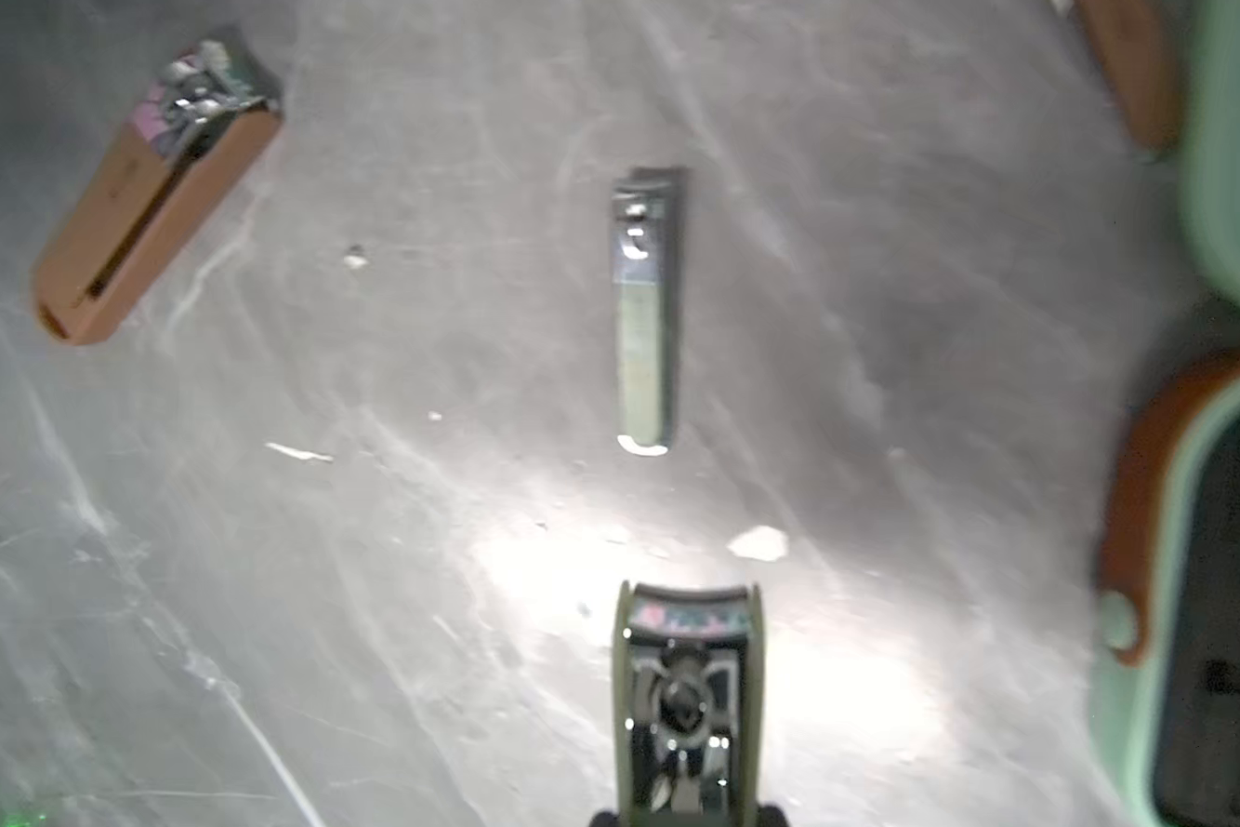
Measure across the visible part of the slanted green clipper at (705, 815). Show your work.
True size ≈ 1.7 cm
Endpoints: (621, 815), (755, 815)
Size in pixels = 755 − 621 = 134 px
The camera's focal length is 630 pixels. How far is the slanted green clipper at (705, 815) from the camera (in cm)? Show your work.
Distance = focal length × true size ÷ size in pixels = 630 × 1.7 ÷ 134 = 8.0 cm
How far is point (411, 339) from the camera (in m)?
0.156
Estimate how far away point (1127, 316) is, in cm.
13.1
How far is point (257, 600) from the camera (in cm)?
18.0
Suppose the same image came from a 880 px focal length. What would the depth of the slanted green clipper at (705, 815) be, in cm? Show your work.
Distance = focal length × true size ÷ size in pixels = 880 × 1.7 ÷ 134 = 11.2 cm
